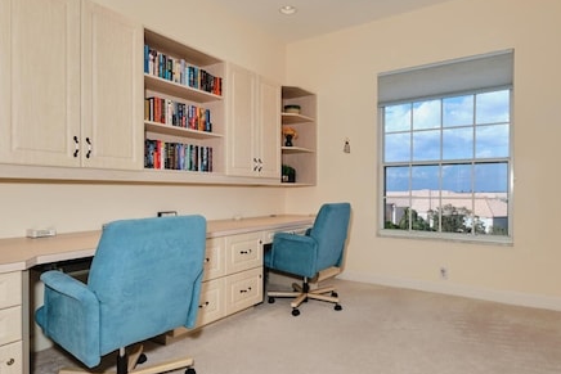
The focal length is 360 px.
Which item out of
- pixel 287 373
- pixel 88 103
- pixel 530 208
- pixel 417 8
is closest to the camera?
pixel 287 373

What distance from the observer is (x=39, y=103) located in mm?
2237

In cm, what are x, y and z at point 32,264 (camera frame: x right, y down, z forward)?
(-113, 36, 174)

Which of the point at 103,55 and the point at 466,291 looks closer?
the point at 103,55

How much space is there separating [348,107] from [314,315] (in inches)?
99.3

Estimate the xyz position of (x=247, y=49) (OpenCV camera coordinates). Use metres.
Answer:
(-0.36, -1.59, 4.32)

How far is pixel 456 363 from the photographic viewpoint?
2.12 meters

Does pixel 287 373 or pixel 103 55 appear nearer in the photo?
pixel 287 373

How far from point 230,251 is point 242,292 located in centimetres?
40

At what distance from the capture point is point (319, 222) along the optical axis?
312cm

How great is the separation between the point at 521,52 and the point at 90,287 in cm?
393

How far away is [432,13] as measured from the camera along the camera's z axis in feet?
12.5

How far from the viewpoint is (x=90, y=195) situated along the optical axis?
2814 millimetres

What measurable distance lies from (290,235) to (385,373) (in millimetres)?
1449

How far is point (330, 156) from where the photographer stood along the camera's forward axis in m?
4.48

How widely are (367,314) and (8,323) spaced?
2458 mm

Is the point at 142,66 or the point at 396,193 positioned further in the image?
the point at 396,193

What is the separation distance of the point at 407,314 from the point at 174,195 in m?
2.37

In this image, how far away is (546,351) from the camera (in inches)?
87.6

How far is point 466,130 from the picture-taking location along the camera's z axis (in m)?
3.67

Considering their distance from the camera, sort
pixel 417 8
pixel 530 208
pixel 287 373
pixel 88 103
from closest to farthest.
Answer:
1. pixel 287 373
2. pixel 88 103
3. pixel 530 208
4. pixel 417 8

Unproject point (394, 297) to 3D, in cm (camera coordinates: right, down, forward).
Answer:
(116, 113, 351)

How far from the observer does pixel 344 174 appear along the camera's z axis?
4362 millimetres
